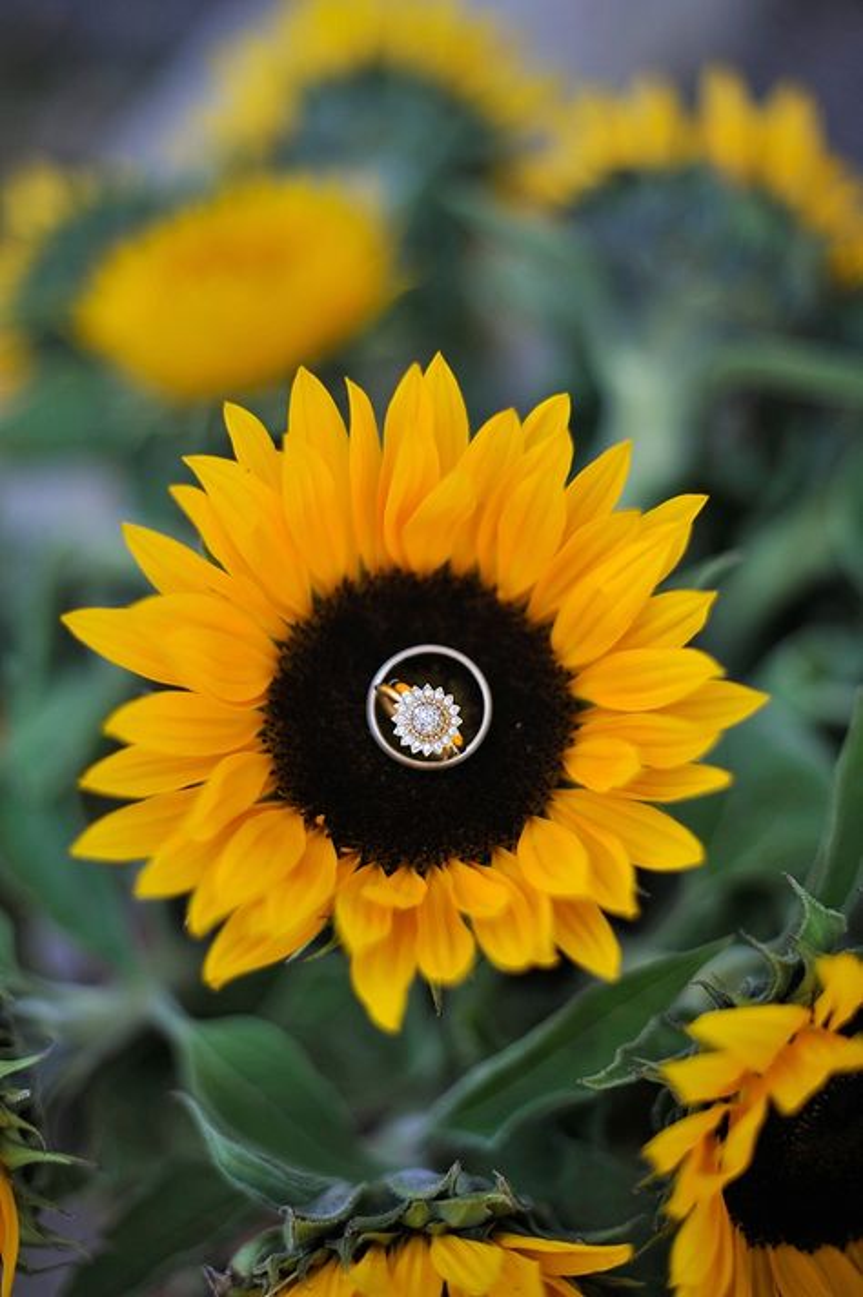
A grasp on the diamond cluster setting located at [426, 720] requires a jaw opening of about 12 mm.
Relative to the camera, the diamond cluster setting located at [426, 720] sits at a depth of 388 mm.
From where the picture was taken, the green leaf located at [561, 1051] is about 389 mm away.
